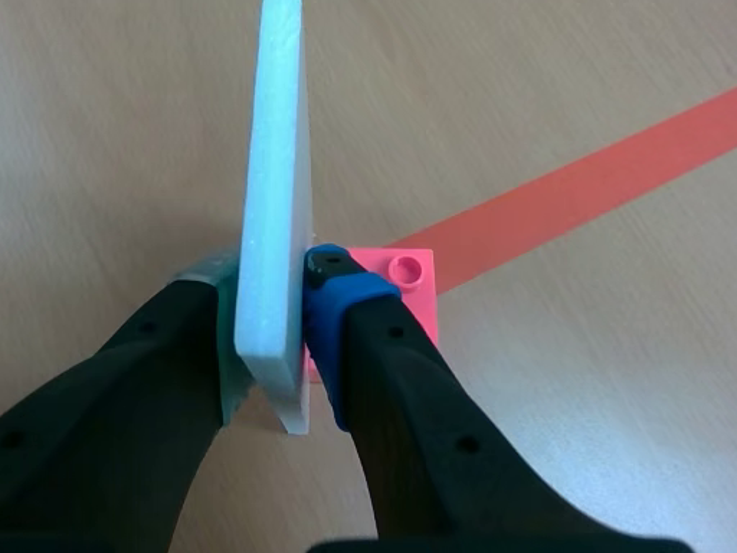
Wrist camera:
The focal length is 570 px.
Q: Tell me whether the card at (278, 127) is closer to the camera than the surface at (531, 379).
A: yes
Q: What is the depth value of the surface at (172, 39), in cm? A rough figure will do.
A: 20cm
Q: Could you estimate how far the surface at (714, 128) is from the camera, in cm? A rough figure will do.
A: 22cm
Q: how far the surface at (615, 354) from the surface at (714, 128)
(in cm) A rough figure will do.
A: 11cm
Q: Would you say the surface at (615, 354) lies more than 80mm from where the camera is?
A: yes
